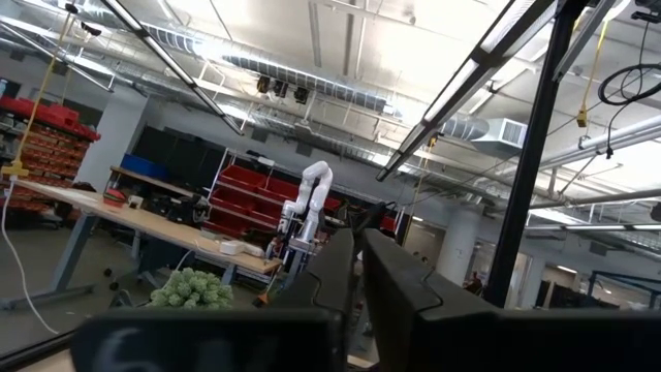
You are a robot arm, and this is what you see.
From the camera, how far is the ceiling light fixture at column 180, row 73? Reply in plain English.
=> Seen from the camera, the ceiling light fixture at column 180, row 73 lies at a depth of 4157 mm.
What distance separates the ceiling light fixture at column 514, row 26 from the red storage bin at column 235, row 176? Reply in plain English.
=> The distance separating the ceiling light fixture at column 514, row 26 and the red storage bin at column 235, row 176 is roughly 3795 mm.
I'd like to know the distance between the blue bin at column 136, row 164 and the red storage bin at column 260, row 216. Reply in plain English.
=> From the blue bin at column 136, row 164 to the red storage bin at column 260, row 216 it is 1608 mm.
